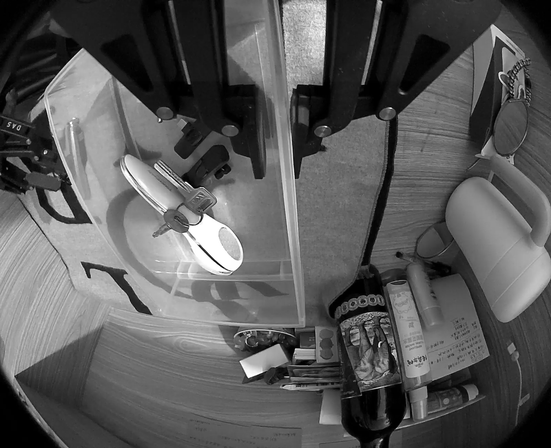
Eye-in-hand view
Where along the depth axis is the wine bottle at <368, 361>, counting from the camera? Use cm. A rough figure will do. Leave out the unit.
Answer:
16
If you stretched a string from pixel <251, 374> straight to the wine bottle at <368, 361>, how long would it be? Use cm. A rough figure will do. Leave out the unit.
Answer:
20
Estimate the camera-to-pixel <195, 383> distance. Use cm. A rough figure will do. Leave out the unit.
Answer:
31
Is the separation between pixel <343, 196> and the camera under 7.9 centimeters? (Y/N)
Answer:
N
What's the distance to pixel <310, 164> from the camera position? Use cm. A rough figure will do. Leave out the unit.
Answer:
17
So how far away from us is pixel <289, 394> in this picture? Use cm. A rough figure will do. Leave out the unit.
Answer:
29
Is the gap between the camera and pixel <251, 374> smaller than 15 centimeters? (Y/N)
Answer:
N
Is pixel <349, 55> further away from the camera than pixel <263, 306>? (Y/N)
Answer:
N
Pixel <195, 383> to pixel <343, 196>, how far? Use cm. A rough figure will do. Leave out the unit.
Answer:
42
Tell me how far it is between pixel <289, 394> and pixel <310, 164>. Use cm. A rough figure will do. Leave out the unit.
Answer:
37
